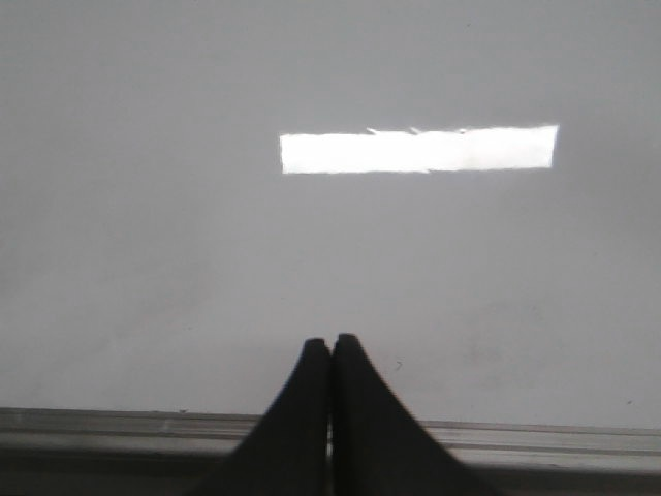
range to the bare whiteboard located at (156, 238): 27.5 centimeters
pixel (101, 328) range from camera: 26.2 centimeters
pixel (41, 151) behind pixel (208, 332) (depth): 4.0 centimeters
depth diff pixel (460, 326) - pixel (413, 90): -4.3 centimeters
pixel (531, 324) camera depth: 24.6 centimeters
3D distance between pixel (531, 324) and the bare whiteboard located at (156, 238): 19.9 centimeters
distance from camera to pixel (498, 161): 27.4 centimeters
